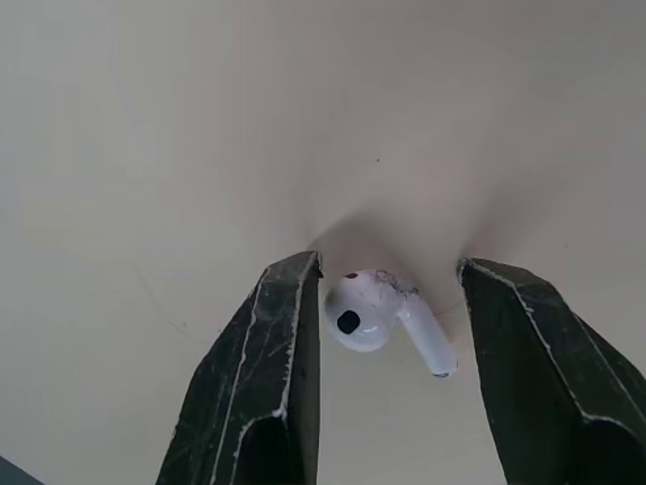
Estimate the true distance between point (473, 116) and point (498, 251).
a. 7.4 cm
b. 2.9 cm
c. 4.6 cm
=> b
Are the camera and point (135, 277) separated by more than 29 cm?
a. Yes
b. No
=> b
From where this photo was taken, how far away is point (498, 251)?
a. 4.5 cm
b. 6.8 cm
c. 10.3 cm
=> c
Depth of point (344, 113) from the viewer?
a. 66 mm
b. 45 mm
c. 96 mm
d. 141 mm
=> c
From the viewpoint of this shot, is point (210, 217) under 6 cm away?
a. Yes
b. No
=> b
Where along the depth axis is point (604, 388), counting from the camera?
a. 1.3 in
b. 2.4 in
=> b
